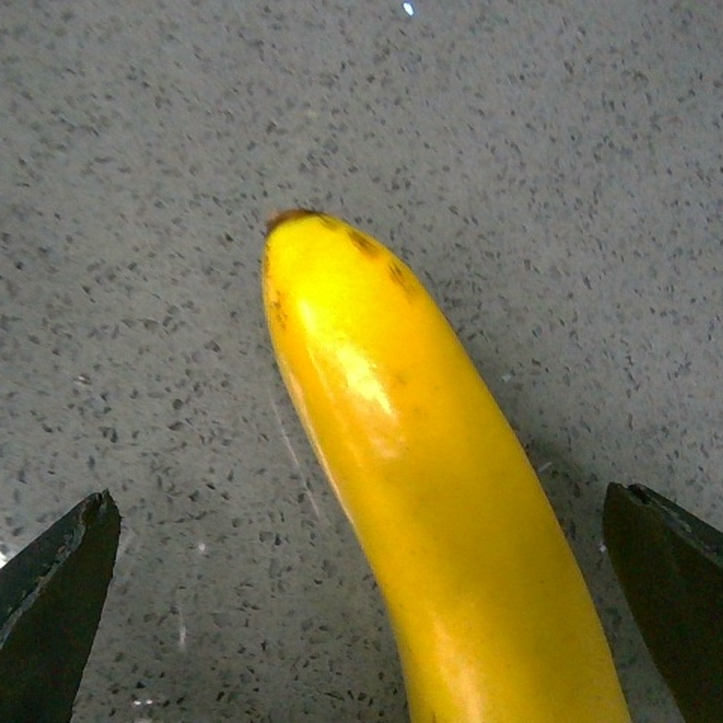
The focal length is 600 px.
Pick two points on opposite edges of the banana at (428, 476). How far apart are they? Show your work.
Real size ~ 3.5 cm
Endpoints: (344, 508), (517, 443)
Apparent size = sqrt((517 - 344)**2 + (508 - 443)**2) = 185 px
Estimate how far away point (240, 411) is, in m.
0.142
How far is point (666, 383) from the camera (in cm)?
15.7
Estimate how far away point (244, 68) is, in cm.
16.6
